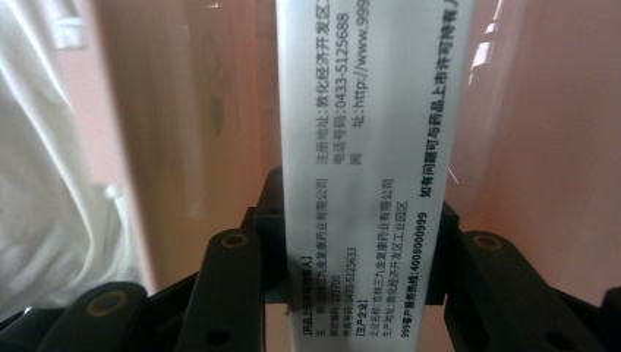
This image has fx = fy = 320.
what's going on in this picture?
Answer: a black gripper is around a white box with chinese text printed on it, above a pinkish surface with some white material off to the left.
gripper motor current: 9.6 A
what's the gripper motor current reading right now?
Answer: 9.6 A
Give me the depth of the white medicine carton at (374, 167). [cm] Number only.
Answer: 6.5
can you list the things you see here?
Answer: a white box with chinese print, black gripper jaws, a pinkish surface and some white material.
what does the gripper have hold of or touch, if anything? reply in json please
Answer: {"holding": "white box with chinese text"}
